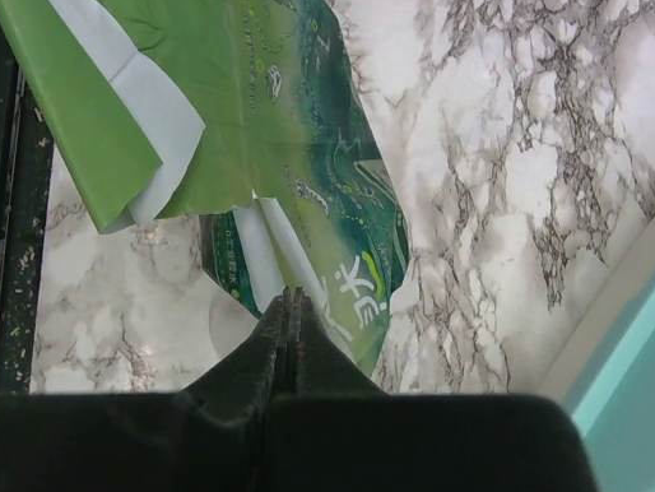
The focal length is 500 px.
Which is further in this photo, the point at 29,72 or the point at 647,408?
the point at 647,408

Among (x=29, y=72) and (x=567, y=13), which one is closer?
(x=29, y=72)

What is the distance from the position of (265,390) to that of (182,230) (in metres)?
0.297

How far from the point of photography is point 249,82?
6.04 inches

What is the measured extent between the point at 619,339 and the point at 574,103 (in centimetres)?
19.8

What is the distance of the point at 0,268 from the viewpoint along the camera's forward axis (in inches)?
13.84

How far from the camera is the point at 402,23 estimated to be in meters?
0.386

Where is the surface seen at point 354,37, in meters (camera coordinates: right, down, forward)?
(0.021, -0.160, 0.382)

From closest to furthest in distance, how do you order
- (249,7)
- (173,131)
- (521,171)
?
(173,131)
(249,7)
(521,171)

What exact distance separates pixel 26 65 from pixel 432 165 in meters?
0.328

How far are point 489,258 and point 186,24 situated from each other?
0.309 meters

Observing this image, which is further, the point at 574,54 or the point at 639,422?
the point at 574,54

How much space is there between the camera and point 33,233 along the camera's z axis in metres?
0.357

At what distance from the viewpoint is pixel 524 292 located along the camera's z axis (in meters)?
0.380

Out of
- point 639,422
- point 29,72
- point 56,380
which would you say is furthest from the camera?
point 56,380

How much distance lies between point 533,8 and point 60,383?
45.6 cm

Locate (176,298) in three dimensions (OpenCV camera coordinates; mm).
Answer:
(-109, 38, 358)

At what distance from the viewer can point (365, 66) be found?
0.381 meters

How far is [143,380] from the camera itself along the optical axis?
352 mm

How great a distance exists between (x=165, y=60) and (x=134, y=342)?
288mm

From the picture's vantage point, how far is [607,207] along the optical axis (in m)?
0.390

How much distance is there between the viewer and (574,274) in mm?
384

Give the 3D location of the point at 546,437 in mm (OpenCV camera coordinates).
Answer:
(14, 12, 33)
